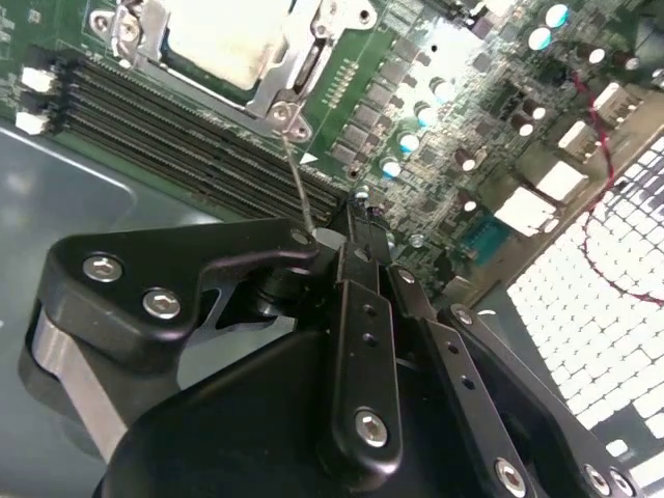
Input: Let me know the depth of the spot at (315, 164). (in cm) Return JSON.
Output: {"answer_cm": 20.1}
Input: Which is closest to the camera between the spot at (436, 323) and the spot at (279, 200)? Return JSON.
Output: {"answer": "spot at (436, 323)"}
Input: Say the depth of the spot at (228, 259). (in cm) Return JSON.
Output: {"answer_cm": 8.9}
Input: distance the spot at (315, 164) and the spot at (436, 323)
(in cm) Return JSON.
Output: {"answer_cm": 12.2}
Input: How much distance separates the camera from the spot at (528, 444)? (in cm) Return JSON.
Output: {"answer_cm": 8.9}
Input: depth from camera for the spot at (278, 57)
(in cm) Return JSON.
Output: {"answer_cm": 17.0}
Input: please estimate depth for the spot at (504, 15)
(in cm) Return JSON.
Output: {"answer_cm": 15.0}
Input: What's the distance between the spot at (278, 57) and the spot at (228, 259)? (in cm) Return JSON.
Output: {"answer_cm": 11.4}
